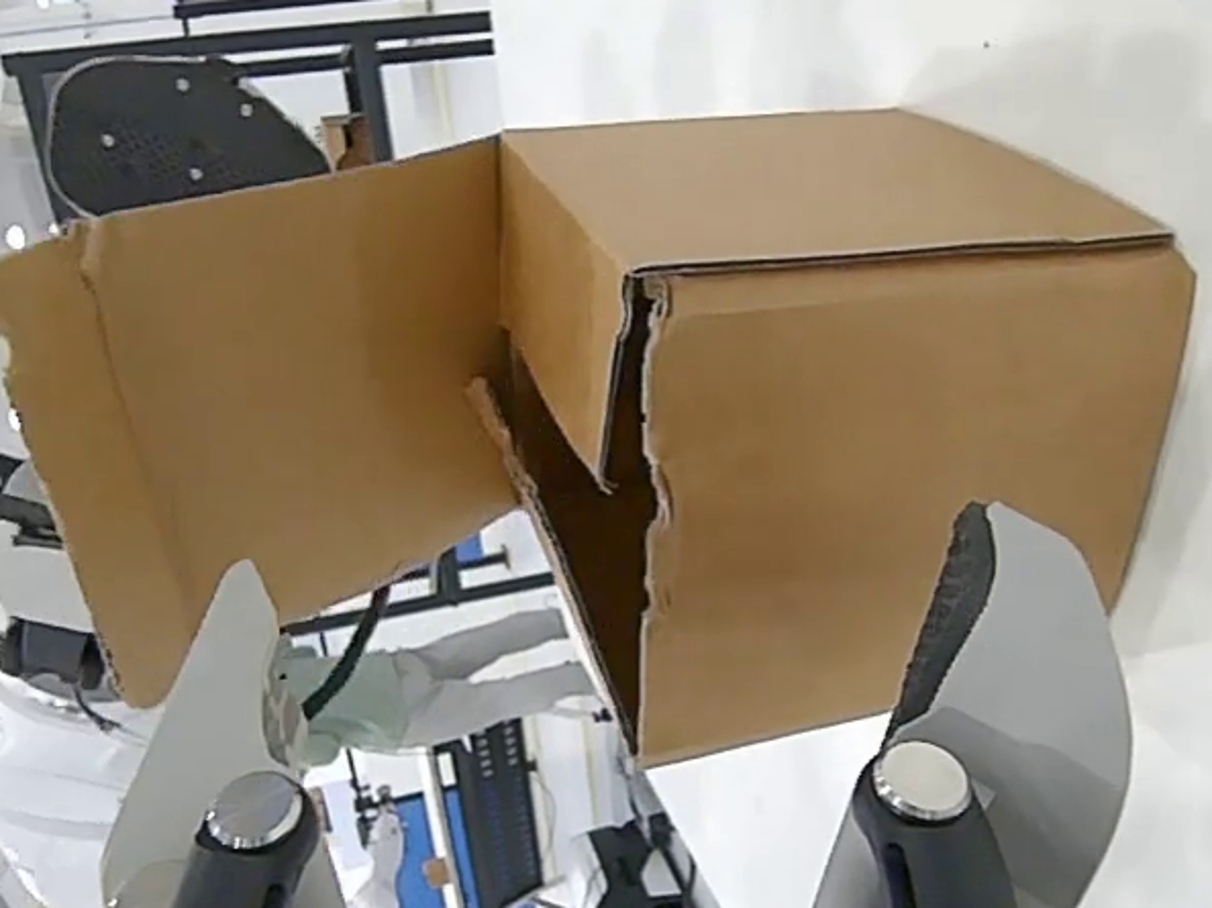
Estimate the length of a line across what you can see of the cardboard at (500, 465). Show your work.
Physical size ≈ 17.3 cm
Edges: (74, 555), (1186, 321)
Apparent size = √((1186 - 74)² + (555 - 321)²) = 1136 px
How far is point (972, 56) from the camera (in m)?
0.179
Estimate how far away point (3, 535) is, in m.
0.247
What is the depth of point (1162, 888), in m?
0.170
